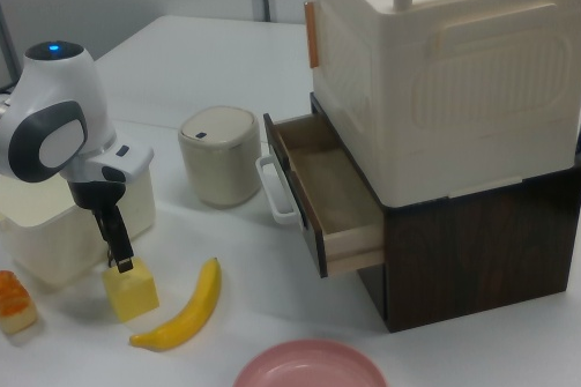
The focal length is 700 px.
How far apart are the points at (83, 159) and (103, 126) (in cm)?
5.0
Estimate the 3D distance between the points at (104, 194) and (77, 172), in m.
0.055
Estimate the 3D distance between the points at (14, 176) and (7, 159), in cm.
2.5
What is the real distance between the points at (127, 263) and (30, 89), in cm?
31.1
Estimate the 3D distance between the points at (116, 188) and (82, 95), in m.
0.160
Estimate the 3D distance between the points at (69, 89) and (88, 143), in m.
0.084
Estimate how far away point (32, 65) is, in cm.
82.1
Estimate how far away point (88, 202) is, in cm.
95.3
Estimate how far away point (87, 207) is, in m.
0.959
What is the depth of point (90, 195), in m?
0.945
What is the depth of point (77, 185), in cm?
93.9
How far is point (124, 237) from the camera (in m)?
0.961
